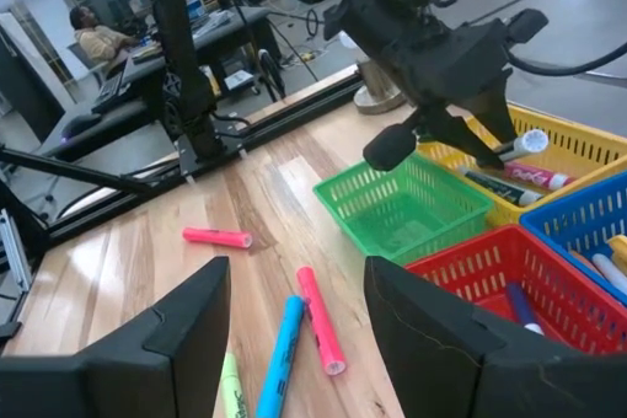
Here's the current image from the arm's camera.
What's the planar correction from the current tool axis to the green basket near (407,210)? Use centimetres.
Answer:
right 15.3 centimetres; down 11.0 centimetres
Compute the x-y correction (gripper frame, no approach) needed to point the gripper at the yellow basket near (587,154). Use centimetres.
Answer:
right 28.2 centimetres; down 2.9 centimetres
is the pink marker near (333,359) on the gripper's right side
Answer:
yes
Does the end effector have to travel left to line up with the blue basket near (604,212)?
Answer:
no
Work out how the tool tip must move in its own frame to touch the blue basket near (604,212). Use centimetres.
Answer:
right 25.1 centimetres; down 5.8 centimetres; forward 18.3 centimetres
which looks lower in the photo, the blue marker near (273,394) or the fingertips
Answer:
the blue marker near (273,394)
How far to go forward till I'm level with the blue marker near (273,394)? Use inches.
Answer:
5.7 inches
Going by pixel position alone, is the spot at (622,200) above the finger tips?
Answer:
yes
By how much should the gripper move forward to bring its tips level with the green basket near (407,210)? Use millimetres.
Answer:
315 millimetres
